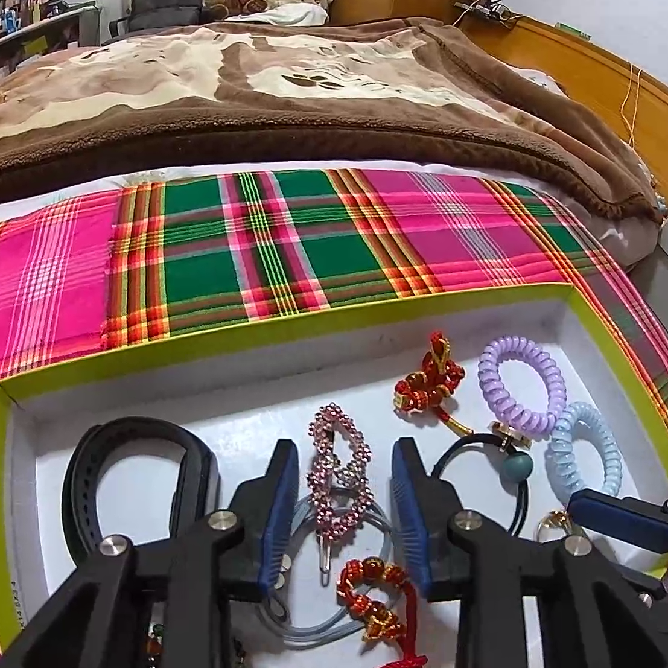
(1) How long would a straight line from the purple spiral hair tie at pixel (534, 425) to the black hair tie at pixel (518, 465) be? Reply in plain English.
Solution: It's about 2.8cm.
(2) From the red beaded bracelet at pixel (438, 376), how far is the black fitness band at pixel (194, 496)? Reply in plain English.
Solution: Looks like 10.3cm.
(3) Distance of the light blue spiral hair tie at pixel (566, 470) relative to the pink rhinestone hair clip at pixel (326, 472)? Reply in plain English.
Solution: About 10.5cm.
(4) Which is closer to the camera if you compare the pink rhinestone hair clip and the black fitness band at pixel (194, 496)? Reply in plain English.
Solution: The black fitness band is in front.
